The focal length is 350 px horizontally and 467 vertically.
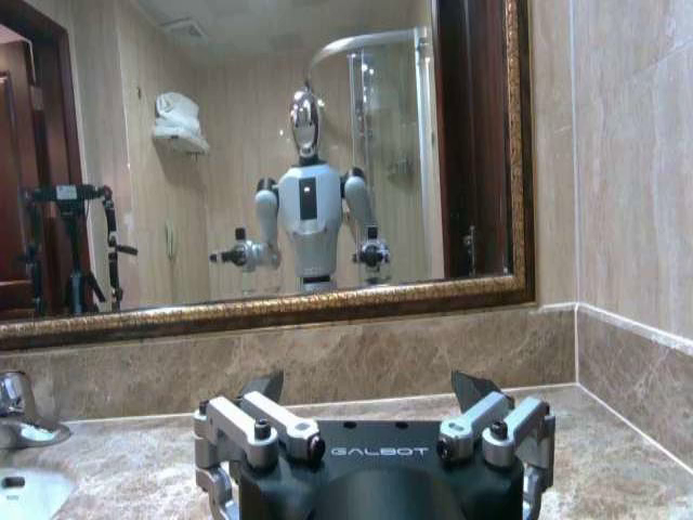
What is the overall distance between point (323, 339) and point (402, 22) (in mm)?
2699

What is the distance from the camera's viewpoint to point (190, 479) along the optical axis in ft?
1.784

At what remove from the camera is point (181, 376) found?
0.757 meters

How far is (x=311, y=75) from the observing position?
8.597ft

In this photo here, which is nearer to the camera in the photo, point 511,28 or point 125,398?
point 511,28

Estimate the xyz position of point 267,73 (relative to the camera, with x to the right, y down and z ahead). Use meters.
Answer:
(-0.691, -1.259, 3.036)

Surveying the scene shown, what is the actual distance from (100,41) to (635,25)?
2.630m

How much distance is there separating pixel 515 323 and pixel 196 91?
10.134ft

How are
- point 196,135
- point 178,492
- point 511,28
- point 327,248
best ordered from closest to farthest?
point 178,492 → point 511,28 → point 327,248 → point 196,135

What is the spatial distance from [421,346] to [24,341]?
2.833 ft

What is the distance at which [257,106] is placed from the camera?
3.055 m

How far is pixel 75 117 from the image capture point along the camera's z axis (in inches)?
81.95

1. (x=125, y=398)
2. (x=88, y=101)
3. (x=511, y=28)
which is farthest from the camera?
(x=88, y=101)

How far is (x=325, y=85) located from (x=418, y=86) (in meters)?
0.779

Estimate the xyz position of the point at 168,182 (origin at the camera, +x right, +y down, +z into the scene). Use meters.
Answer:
(-1.304, -0.463, 2.553)

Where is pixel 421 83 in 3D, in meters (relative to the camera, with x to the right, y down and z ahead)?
(0.465, -0.867, 2.211)

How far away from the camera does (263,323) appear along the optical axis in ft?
2.417

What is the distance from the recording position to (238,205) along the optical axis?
10.008 ft

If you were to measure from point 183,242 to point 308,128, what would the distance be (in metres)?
1.647

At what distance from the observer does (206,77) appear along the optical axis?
120.38 inches

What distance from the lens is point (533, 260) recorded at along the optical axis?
695 mm

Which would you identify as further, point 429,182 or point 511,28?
point 429,182

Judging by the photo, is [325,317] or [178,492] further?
[325,317]
